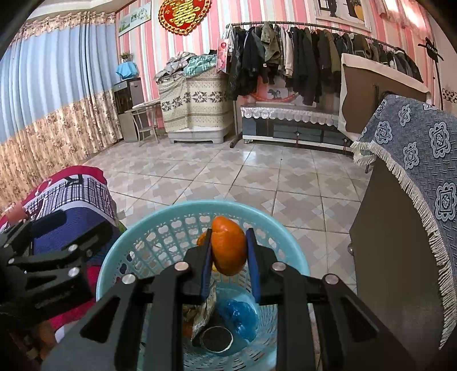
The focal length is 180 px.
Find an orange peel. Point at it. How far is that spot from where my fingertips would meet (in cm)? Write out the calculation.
Where the fingertips would meet: pixel (230, 235), depth ≈ 12.9 cm
Orange peel: pixel (228, 248), depth ≈ 9.9 cm
Ahead = object depth - fingertip depth = 9.9 - 12.9 = -3.0 cm
Right of the fingertips ≈ -0.1 cm
Down from the fingertips ≈ -0.1 cm
Straight-line distance = √(ahead² + right² + down²) = √((-3.0)² + (-0.1)² + (-0.1)²) = 3.0 cm
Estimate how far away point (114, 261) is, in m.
0.182
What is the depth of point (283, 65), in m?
1.241
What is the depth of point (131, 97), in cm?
210.3
